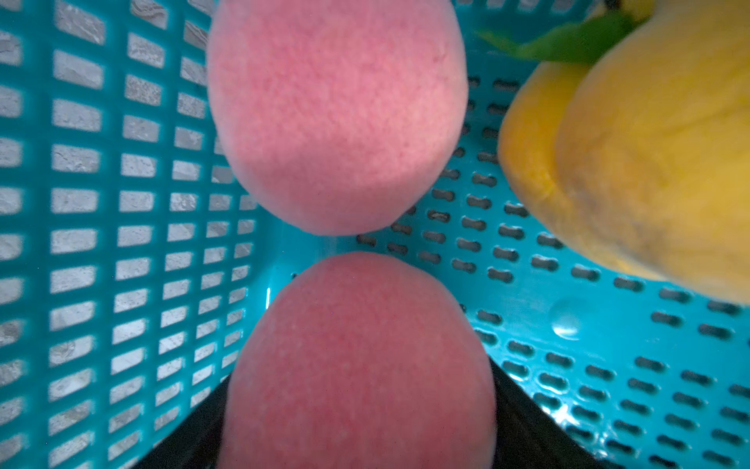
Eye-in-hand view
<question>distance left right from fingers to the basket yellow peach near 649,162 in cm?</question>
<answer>Right by 4.6 centimetres</answer>
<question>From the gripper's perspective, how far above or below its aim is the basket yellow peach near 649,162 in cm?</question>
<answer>Up by 7.7 centimetres</answer>
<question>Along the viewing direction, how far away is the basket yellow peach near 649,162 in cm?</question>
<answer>4.3 centimetres</answer>
